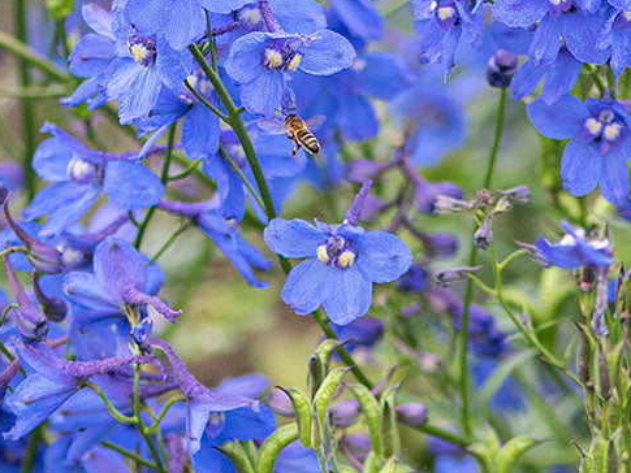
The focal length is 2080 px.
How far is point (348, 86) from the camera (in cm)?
55.7
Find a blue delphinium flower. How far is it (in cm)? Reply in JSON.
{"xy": [335, 265], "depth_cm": 49.1}
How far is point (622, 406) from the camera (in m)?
0.434
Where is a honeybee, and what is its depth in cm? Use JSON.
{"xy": [295, 130], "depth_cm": 48.8}
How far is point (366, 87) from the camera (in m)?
0.573
